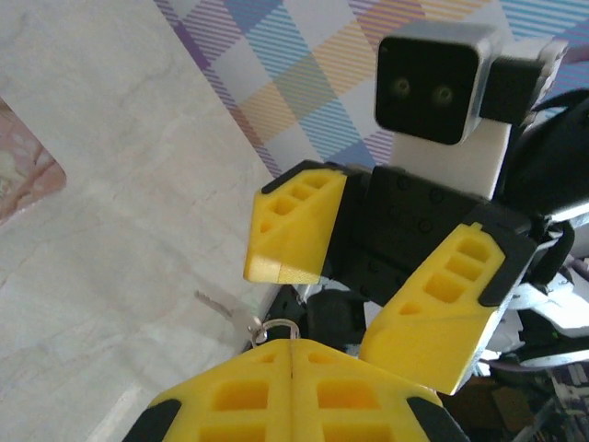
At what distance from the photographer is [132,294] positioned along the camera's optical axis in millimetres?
379

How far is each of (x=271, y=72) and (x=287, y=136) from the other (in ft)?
0.40

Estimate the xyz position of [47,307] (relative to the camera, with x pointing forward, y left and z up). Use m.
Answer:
(0.313, 0.212, -0.074)

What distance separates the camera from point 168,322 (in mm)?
402

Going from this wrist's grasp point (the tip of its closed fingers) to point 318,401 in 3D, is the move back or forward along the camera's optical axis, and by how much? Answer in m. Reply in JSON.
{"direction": "back", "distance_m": 0.029}

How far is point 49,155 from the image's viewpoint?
0.27 meters

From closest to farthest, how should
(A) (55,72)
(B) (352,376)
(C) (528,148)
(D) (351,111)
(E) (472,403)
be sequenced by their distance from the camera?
(B) (352,376) → (C) (528,148) → (A) (55,72) → (D) (351,111) → (E) (472,403)

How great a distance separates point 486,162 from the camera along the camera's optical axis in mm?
150

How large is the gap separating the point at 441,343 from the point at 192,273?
38.7 cm

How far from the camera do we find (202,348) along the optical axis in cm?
42.4

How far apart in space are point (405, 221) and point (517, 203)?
0.255ft

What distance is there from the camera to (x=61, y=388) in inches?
11.82

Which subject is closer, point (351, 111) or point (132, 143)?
point (132, 143)

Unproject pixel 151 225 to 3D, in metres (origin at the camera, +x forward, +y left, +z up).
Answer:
(0.430, 0.164, -0.003)

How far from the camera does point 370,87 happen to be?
611 mm

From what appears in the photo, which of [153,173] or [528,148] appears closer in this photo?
[528,148]

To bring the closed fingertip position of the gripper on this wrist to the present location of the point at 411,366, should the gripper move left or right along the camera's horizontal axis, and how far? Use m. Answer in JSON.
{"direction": "right", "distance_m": 0.035}

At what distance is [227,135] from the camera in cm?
61.6

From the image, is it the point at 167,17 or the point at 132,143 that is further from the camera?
the point at 167,17

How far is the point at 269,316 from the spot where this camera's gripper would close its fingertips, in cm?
45.7

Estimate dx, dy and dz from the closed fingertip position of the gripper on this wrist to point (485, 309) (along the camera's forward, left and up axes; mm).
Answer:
(12, -57, 10)

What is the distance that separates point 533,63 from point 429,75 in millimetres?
35

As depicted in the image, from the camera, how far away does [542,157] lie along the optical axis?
0.19 metres

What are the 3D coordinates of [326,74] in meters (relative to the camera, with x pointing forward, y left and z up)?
(0.621, -0.064, 0.255)

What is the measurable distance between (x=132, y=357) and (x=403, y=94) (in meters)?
0.34

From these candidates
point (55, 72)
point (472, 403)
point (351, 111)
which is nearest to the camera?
point (55, 72)

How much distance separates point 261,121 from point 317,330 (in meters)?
0.43
